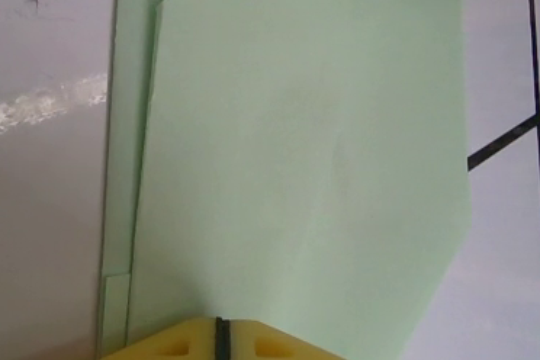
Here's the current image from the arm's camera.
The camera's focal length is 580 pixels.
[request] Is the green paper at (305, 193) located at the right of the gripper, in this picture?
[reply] Yes.
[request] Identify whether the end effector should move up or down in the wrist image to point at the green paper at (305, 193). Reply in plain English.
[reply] In the camera picture, the jaws need to travel toward the green paper at (305, 193) by going up.
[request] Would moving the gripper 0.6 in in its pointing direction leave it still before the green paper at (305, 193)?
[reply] Yes.
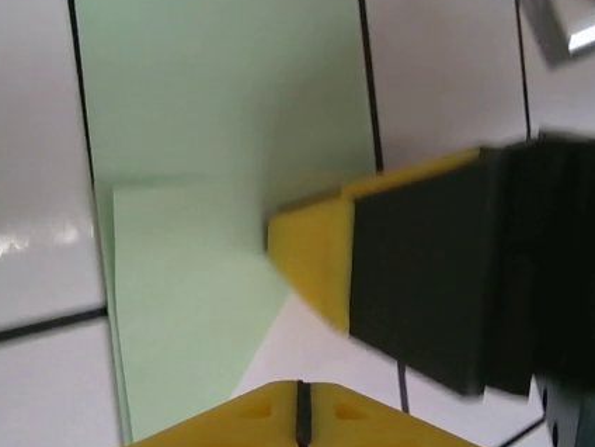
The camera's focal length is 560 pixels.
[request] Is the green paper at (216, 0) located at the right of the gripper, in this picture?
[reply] No.
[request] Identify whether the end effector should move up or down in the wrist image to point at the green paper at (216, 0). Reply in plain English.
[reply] In the camera picture, the jaws need to travel toward the green paper at (216, 0) by going up.
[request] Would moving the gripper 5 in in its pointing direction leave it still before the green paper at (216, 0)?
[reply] No.
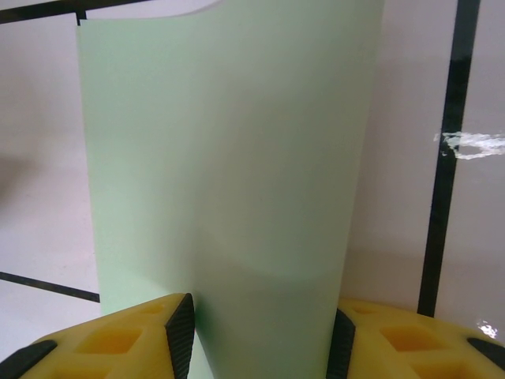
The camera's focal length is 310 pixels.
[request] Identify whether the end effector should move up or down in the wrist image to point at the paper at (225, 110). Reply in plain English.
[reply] In the camera picture, the jaws need to travel toward the paper by going up.
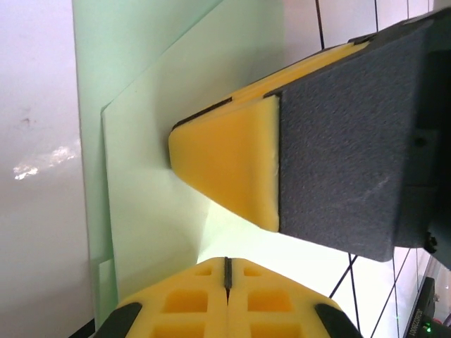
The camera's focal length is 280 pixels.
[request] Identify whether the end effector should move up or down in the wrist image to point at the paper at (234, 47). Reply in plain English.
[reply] In the camera picture, the jaws need to travel toward the paper at (234, 47) by going up.
